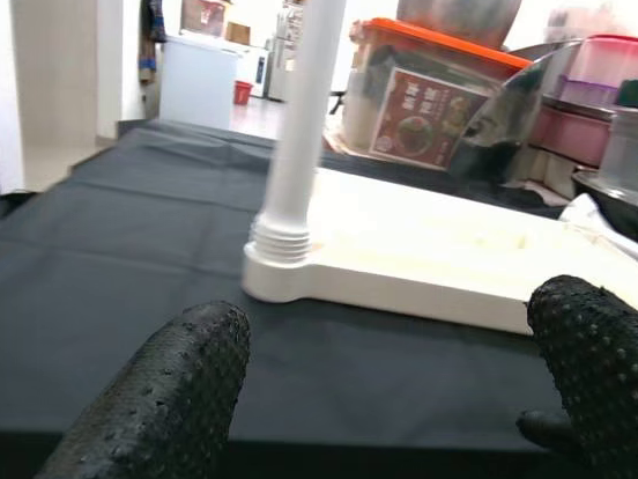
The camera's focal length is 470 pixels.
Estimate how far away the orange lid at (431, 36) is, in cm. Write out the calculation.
True span: about 37.2 cm
Opposite edges: (370, 20), (529, 63)
Span in the image = sqrt((529 - 370)^2 + (63 - 20)^2) = 165 px
Distance from the camera = focal length * true span / span in the image = 470 * 37.2 / 165 = 106.0 cm
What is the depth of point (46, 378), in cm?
24.7
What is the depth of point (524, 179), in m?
1.253
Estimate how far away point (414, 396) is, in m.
0.313
